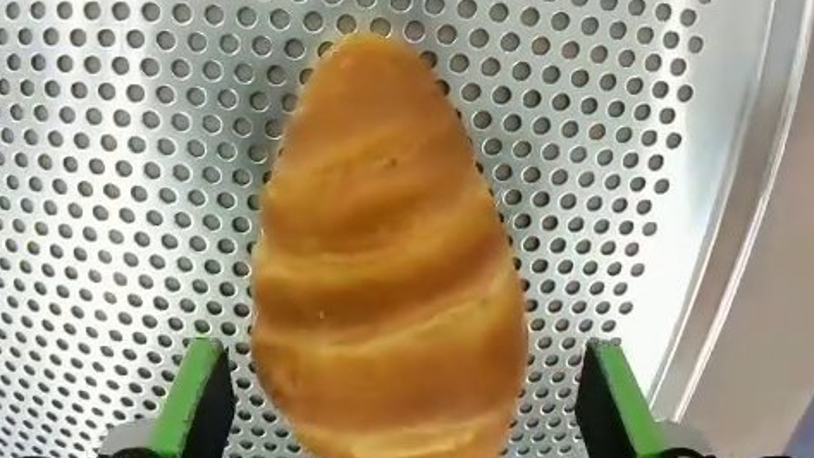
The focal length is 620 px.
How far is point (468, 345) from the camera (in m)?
0.131
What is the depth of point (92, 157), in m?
0.154
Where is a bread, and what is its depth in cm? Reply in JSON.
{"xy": [388, 271], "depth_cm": 12.8}
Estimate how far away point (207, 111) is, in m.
0.152
